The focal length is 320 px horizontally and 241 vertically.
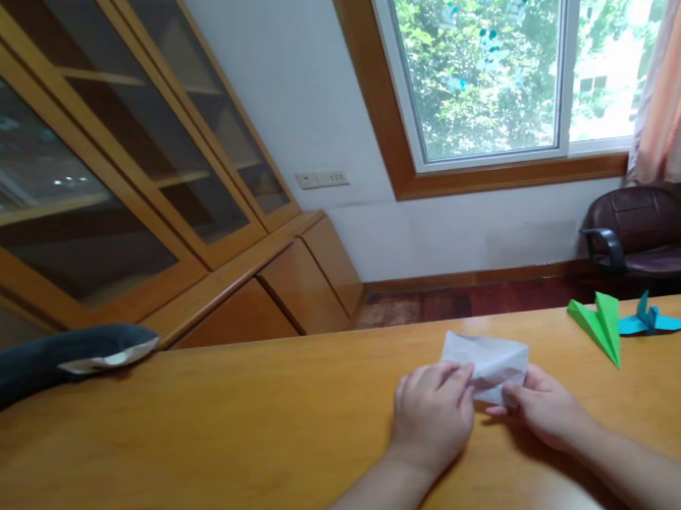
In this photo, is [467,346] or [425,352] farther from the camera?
[425,352]

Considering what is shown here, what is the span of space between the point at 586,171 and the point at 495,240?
654 millimetres

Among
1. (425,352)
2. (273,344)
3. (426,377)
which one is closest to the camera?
(426,377)

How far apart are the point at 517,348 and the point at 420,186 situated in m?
1.49

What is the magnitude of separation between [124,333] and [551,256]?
1844 mm

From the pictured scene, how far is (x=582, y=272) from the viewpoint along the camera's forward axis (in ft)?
4.85

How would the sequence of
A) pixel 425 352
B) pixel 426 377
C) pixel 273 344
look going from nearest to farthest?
1. pixel 426 377
2. pixel 425 352
3. pixel 273 344

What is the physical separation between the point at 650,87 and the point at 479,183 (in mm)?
857

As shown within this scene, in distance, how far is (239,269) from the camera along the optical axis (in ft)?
4.00

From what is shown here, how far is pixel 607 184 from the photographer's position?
4.595 ft

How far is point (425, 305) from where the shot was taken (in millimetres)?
1823

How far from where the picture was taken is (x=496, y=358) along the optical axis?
312 mm

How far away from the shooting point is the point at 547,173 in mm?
1473

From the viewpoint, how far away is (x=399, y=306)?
1.91 m

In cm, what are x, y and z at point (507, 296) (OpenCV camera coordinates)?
(90.0, 29.2, 160.2)

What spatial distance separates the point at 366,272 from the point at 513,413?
1.80m

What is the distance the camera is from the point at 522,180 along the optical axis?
1.52 meters

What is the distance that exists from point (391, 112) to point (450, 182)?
445 millimetres

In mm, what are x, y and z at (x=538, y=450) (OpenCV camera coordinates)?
(200, 281, 261)

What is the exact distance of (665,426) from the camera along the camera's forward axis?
0.23 metres

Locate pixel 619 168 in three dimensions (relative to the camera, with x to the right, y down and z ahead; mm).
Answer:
(1372, -624, 1364)

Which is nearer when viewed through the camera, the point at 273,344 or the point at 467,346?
the point at 467,346
